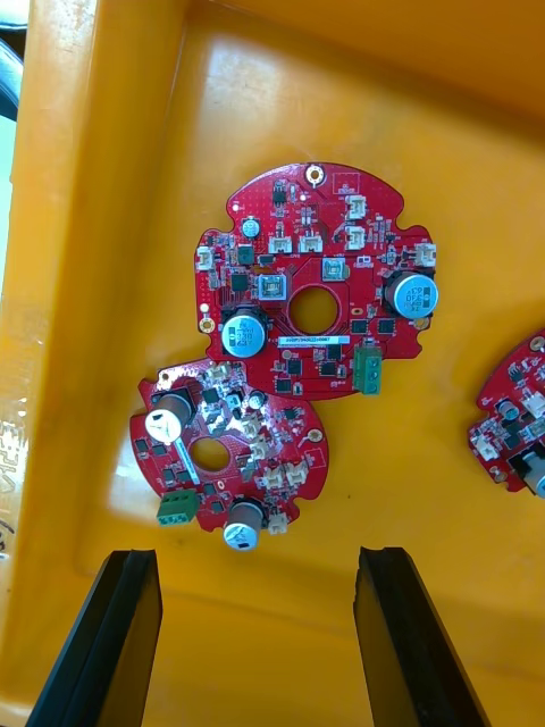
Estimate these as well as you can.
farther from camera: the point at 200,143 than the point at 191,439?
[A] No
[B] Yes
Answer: [A] No
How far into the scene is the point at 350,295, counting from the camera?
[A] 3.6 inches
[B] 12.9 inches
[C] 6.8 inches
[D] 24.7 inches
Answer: [C] 6.8 inches
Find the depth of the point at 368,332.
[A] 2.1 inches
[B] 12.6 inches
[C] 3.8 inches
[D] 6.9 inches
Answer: [D] 6.9 inches
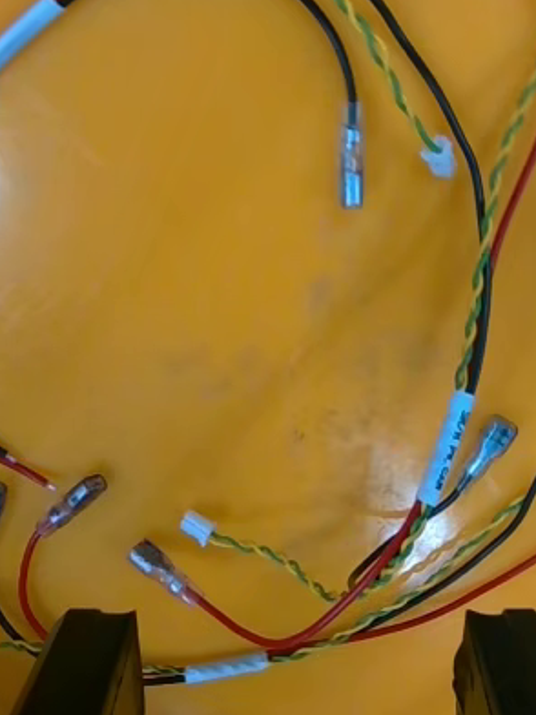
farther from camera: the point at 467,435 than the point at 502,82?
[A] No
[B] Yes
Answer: [B] Yes
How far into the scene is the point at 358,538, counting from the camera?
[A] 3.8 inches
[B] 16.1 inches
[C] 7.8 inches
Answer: [C] 7.8 inches
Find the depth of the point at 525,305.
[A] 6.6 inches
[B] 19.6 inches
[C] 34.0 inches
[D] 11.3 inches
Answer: [A] 6.6 inches
